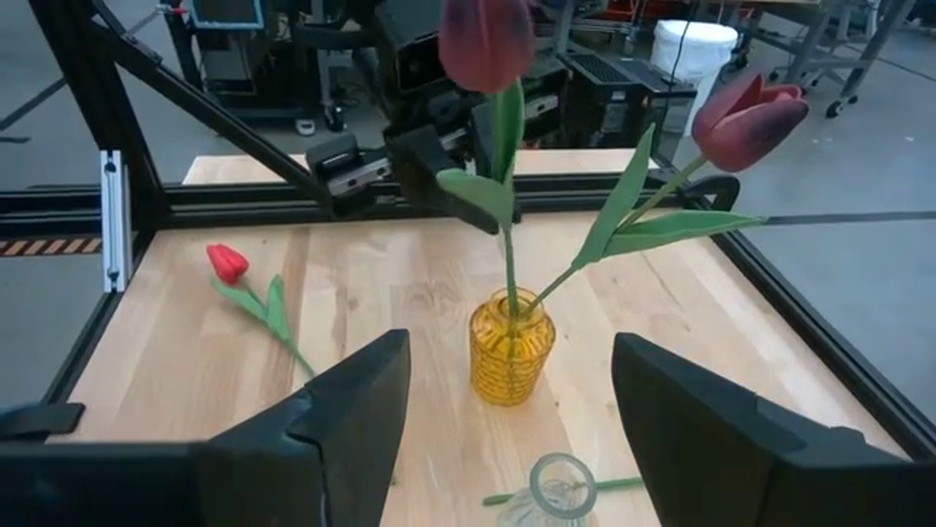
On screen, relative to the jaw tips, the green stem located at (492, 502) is lower.
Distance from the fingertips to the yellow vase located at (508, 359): 11in.
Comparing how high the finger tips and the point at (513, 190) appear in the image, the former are lower.
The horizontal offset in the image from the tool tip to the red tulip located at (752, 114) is 4in to the right.
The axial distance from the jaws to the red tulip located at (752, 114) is 5in.
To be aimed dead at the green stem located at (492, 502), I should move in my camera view down.
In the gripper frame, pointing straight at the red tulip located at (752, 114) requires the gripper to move up.
